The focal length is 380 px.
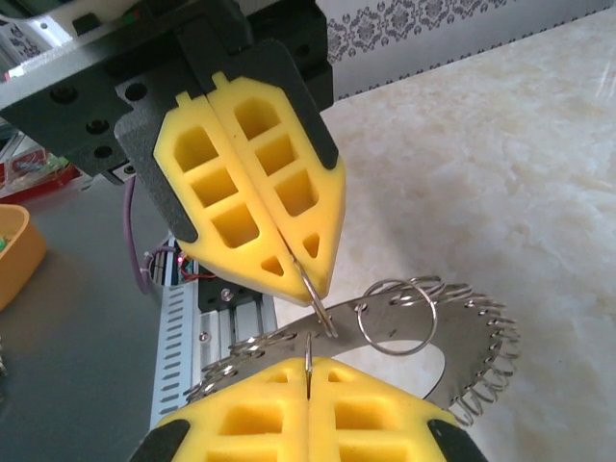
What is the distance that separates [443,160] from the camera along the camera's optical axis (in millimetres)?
475

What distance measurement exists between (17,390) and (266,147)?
1.512ft

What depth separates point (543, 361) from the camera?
0.29m

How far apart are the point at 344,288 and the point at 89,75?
31.4 cm

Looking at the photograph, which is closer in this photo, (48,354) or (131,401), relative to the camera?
(131,401)

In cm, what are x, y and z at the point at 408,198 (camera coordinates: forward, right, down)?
(44.5, 11.8, -4.3)

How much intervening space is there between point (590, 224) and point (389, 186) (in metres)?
0.21

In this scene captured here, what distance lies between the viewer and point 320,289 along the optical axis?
0.344 ft

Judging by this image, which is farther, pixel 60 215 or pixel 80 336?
pixel 60 215

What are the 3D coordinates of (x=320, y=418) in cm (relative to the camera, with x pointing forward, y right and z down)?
(6.4, 0.2, 3.1)

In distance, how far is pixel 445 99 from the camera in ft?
1.85

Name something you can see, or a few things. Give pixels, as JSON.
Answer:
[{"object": "keyring", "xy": [435, 319]}]

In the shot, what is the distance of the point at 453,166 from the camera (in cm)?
46.3

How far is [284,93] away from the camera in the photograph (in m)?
0.10

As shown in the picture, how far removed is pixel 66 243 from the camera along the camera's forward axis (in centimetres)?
55.7

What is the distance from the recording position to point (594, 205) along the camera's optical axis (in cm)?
37.4

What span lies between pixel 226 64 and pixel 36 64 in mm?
52

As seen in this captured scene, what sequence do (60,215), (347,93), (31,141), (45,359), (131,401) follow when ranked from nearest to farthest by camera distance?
1. (131,401)
2. (45,359)
3. (60,215)
4. (347,93)
5. (31,141)
